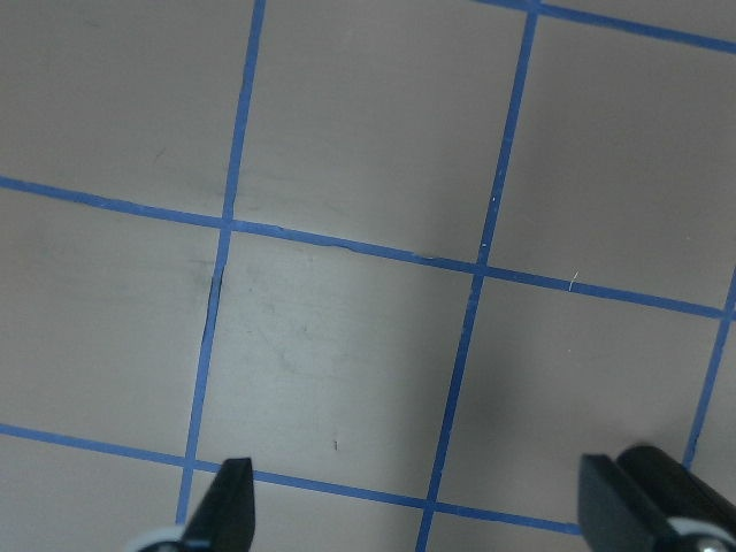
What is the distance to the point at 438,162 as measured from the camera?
1.598ft

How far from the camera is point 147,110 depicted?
0.481 metres

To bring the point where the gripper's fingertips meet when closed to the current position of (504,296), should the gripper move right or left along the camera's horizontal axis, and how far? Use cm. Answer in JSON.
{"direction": "right", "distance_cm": 11.2}

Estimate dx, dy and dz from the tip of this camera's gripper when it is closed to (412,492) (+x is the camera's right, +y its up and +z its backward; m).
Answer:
(0.027, -0.156, -0.363)

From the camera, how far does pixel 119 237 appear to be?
19.47 inches

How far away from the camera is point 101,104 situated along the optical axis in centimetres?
48.1

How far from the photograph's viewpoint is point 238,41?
1.556 feet

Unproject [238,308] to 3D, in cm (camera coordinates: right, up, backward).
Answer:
(-12.7, -3.2, -50.3)

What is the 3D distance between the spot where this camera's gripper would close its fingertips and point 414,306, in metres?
0.344

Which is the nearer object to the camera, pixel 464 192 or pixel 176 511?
pixel 464 192

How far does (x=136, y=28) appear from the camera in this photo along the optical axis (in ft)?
1.552

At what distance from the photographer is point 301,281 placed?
500 mm

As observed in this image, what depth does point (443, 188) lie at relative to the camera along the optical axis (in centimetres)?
49.0

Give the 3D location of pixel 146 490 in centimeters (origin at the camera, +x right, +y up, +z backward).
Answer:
(-22.3, -21.3, -52.3)

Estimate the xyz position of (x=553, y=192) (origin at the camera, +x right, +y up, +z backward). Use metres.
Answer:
(0.166, 0.076, -0.490)

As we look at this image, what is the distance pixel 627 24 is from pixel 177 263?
1.516ft

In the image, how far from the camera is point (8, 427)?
51.5 centimetres

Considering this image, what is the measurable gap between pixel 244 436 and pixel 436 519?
8.13 inches

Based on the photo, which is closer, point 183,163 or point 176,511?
point 183,163

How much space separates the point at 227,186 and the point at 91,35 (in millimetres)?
179

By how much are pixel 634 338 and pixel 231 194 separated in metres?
0.402

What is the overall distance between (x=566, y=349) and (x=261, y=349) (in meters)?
0.290

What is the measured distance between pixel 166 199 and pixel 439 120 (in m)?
0.261

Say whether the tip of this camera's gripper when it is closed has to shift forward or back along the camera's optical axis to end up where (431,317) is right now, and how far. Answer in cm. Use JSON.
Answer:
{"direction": "forward", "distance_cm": 34.3}
